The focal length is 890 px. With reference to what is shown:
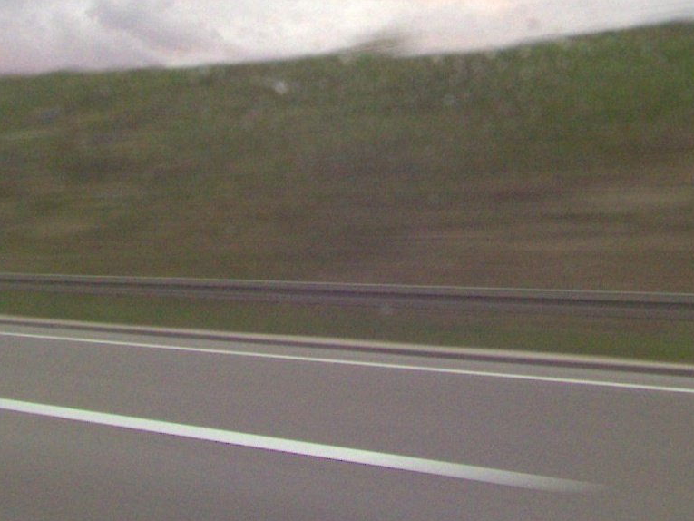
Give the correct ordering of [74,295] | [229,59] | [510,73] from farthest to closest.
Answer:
[229,59]
[510,73]
[74,295]

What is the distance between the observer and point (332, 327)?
536 inches

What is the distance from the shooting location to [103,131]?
26.8 metres

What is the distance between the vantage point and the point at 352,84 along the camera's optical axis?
907 inches

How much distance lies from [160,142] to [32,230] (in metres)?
3.92

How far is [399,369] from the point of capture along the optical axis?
9.79 meters

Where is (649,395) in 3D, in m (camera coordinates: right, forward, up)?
(2.76, 8.16, -1.18)

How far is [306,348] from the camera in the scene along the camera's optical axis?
11549mm

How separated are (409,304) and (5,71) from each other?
28627 mm

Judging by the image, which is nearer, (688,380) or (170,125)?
(688,380)

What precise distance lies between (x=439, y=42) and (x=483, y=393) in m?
17.8

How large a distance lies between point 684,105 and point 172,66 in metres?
18.5

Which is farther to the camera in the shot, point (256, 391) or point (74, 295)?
point (74, 295)

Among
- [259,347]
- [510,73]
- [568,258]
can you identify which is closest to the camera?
[259,347]

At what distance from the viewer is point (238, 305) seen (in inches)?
592

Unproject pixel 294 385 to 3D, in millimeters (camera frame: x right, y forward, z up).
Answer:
(-508, 8730, -1161)

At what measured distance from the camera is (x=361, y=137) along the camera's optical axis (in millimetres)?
20326

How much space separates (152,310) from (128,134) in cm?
1059

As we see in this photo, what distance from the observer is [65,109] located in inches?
1141

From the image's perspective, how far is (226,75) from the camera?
2724 centimetres

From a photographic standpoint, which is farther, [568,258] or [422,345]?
[568,258]

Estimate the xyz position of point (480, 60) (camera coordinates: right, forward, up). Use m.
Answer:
(3.39, 22.50, 4.89)

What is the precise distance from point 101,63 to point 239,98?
8757mm
